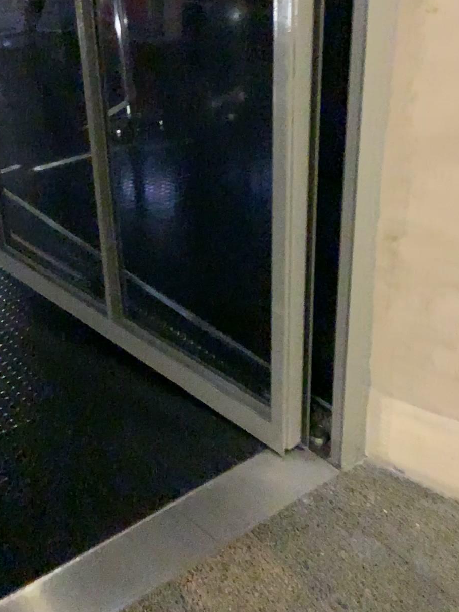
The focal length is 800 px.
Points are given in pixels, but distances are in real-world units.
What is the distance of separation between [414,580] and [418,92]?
94 centimetres

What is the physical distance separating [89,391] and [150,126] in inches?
29.5

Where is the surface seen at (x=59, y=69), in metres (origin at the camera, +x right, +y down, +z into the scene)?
(-0.49, -0.68, 2.28)

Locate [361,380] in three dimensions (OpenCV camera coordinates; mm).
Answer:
(296, 165, 1814)

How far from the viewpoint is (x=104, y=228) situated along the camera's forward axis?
222 cm

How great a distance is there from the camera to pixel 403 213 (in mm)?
1563

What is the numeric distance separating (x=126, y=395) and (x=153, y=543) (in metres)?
0.54

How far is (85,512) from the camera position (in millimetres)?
1797

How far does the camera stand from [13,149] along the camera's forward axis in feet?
9.37

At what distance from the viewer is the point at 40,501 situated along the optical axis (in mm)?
1829

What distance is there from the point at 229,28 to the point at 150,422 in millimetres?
988

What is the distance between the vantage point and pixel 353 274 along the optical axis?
1666 millimetres

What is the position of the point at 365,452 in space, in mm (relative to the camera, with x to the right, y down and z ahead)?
(318, 341, 1906)

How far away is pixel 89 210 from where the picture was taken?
7.83 feet

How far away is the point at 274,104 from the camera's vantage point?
5.22 feet

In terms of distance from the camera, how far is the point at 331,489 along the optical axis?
6.03 ft
